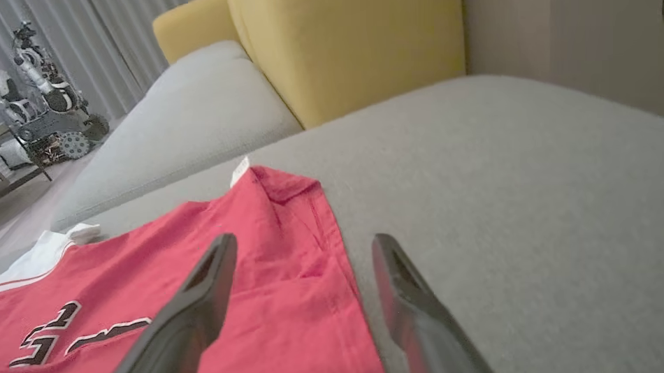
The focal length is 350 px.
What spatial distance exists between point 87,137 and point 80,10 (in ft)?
4.406

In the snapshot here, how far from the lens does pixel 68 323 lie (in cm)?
25.7

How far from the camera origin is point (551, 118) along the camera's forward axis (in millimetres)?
350

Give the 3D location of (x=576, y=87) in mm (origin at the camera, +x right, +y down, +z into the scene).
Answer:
(360, -145, 545)

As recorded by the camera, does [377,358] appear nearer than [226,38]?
Yes

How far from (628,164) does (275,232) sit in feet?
0.879

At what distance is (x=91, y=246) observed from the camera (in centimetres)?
32.6

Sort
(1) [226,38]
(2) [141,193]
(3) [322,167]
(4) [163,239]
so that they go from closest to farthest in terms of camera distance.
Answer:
(4) [163,239] → (3) [322,167] → (2) [141,193] → (1) [226,38]

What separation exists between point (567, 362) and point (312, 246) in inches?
6.64

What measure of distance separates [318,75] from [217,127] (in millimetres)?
249

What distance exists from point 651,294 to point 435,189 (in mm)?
147

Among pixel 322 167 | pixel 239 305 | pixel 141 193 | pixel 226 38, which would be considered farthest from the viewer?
pixel 226 38

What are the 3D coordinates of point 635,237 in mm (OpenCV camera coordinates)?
(182, 31, 216)

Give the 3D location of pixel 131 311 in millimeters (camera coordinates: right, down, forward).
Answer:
(-160, 100, 255)

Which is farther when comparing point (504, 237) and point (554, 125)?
point (554, 125)

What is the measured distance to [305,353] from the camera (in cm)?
18.4

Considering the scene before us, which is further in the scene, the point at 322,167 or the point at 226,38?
the point at 226,38

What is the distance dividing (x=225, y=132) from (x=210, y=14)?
2299 mm

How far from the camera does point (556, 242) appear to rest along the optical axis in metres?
0.226

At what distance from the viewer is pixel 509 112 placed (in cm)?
38.2

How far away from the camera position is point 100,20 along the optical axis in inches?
121.23

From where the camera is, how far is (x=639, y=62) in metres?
0.561

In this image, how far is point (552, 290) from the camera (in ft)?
0.661
